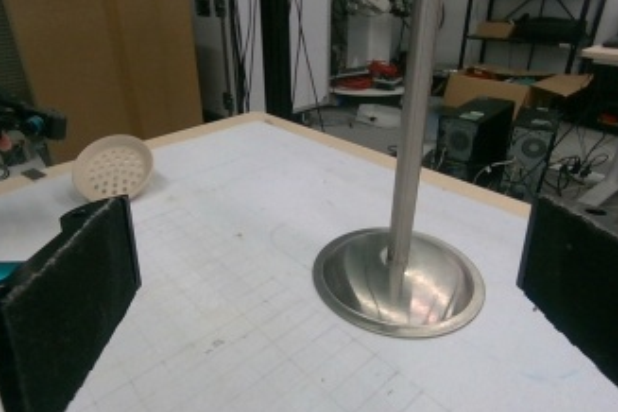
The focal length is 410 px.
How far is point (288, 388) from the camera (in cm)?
27.1
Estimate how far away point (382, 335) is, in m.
0.31
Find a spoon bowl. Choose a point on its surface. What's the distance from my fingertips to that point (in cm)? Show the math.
Where the fingertips would meet: pixel (315, 218), depth ≈ 11.2 cm
Spoon bowl: pixel (114, 169), depth ≈ 54.0 cm
Forward = object depth - fingertip depth = 54.0 - 11.2 = 42.8 cm
Right of the fingertips ≈ -23.1 cm
Down from the fingertips ≈ -3.9 cm
Straight-line distance = sqrt(forward^2 + right^2 + down^2) = sqrt(42.8^2 + (-23.1)^2 + (-3.9)^2) = 48.8 cm
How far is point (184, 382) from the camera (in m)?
0.28
